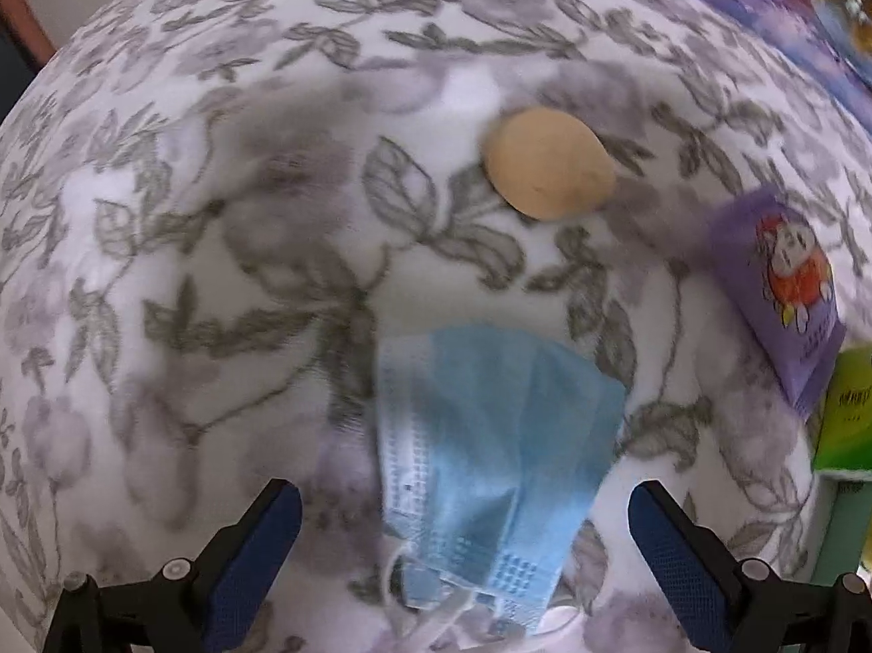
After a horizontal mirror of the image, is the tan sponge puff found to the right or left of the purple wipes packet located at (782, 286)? Right
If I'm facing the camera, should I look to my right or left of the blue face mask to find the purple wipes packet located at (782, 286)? Left
